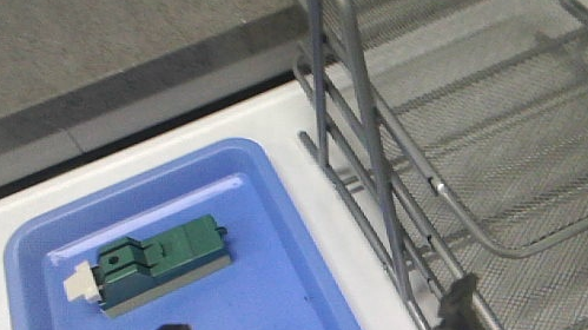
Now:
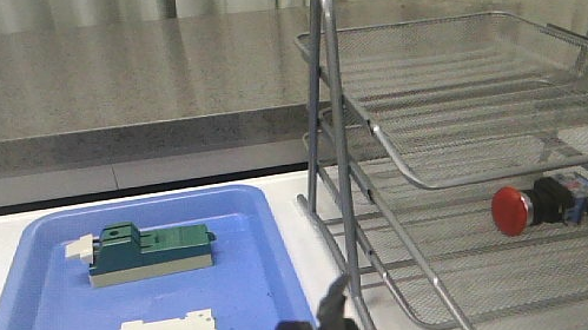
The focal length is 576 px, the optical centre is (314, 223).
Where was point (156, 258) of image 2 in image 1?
[169, 275]
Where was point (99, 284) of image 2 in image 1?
[114, 314]
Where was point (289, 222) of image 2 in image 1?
[298, 174]
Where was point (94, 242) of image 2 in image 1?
[94, 270]
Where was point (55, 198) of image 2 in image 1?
[11, 182]
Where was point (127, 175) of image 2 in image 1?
[89, 137]
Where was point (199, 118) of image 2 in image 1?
[158, 58]
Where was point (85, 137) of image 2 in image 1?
[26, 115]
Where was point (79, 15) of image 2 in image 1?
out of view
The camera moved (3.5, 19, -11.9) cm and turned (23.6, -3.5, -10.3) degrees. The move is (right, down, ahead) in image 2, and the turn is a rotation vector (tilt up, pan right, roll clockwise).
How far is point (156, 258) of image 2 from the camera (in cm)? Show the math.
Same point in image 1: (169, 275)
Lens distortion: small
Without the rotation = (169, 275) rotated by (-23.6, 3.5, 10.3) degrees = (160, 506)
Shift in y = 506 − 258 = 248 px
Pixels from centre = 506 − 223 = 283 px
Depth = (focal length × move down − pixels from centre × move ahead) / shift = (576 × 19 − 283 × (-11.9)) / 248 = (10944 − (-3367.7)) / 248 = 14311.7 / 248 = 57.7 cm
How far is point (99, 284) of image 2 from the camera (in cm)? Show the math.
Same point in image 1: (114, 314)
Lens distortion: small
Without the rotation = (114, 314) rotated by (-23.6, 3.5, 10.3) degrees = (88, 541)
Shift in y = 541 − 284 = 257 px
Pixels from centre = 541 − 223 = 318 px
Depth = (focal length × move down − pixels from centre × move ahead) / shift = (576 × 19 − 318 × (-11.9)) / 257 = (10944 − (-3784.2)) / 257 = 14728.2 / 257 = 57.3 cm
